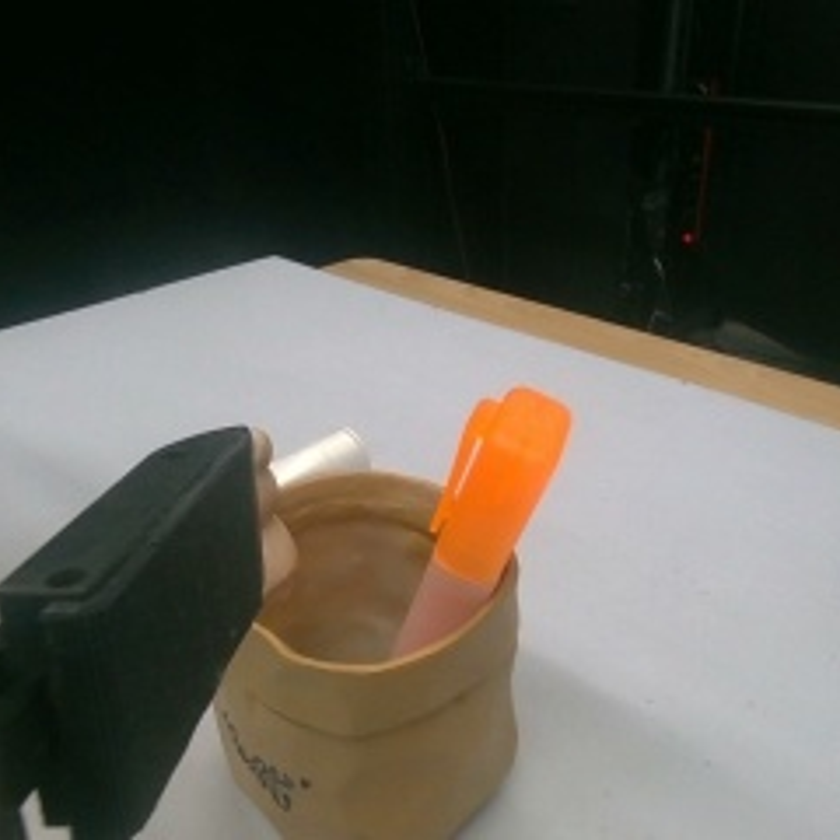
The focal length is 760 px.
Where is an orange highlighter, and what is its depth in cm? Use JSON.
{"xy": [516, 432], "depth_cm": 15.0}
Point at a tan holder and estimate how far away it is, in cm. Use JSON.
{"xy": [372, 743], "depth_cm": 15.9}
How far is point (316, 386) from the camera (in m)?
0.443
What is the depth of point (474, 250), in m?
1.549
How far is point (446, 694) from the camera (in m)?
0.163
